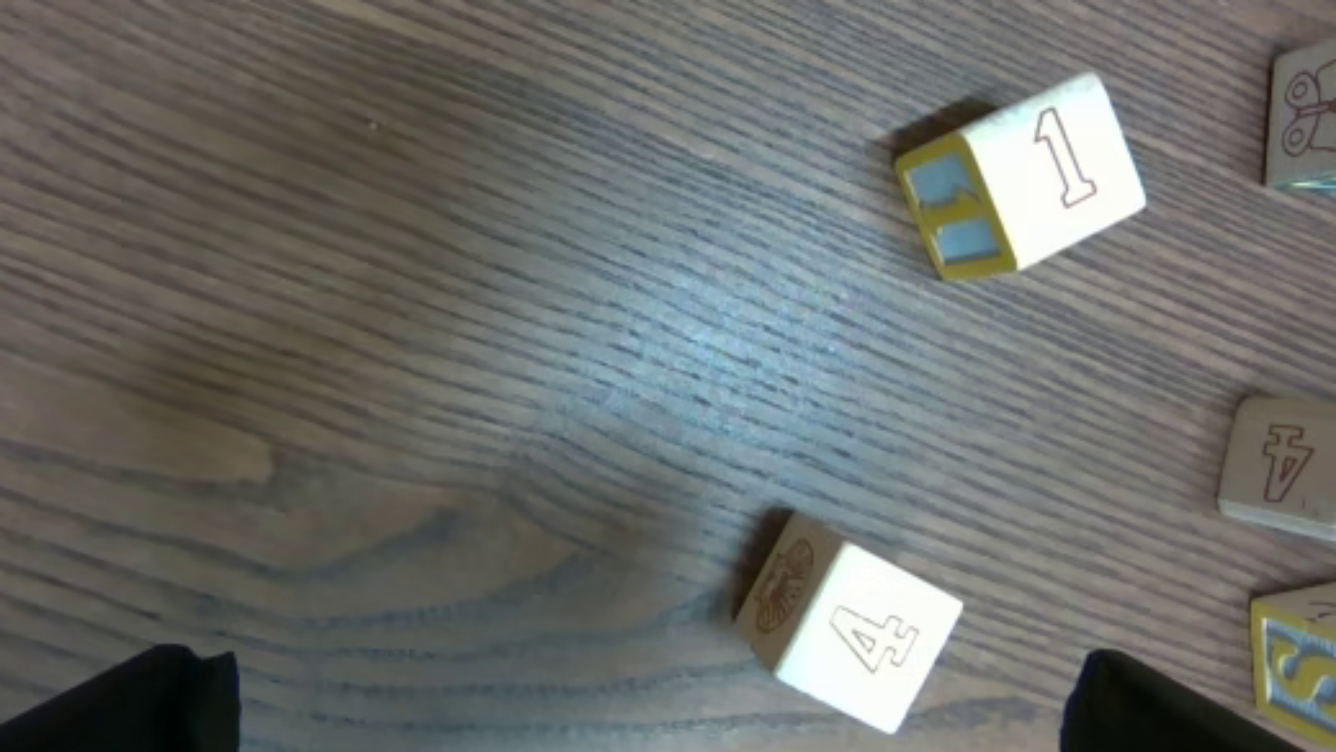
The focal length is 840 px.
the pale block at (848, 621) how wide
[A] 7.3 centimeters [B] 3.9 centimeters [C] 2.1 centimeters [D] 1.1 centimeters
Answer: B
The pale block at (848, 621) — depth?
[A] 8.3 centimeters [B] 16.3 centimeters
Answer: B
